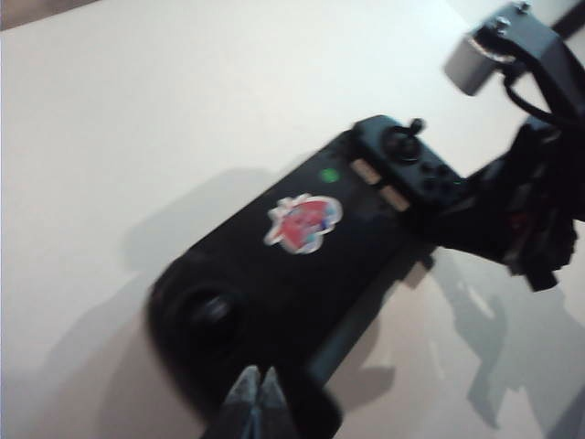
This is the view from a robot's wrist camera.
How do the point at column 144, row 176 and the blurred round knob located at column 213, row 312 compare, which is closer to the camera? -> The blurred round knob located at column 213, row 312.
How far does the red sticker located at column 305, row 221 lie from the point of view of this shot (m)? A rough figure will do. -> Approximately 0.24 meters.
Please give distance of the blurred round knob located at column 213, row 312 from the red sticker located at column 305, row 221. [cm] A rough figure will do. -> Approximately 8 centimeters.
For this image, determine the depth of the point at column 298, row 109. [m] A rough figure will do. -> Approximately 0.31 meters.
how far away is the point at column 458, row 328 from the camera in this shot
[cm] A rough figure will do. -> Approximately 29 centimeters.
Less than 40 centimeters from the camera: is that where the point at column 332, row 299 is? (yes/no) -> Yes.
